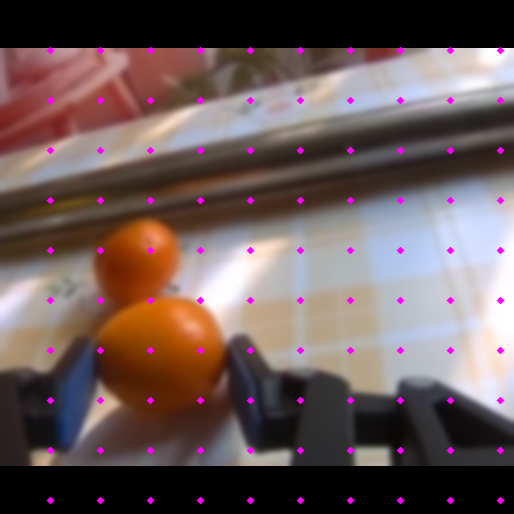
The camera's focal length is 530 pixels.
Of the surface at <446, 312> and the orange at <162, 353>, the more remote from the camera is the surface at <446, 312>.
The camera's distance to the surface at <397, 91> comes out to 305 mm.
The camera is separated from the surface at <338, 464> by 71 mm.
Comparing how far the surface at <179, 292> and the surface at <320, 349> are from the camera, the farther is the surface at <179, 292>.
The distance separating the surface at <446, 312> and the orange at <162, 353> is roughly 97 mm.
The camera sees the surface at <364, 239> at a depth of 212 mm.
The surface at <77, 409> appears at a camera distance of 103 mm.
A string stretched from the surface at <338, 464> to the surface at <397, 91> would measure 276 mm.
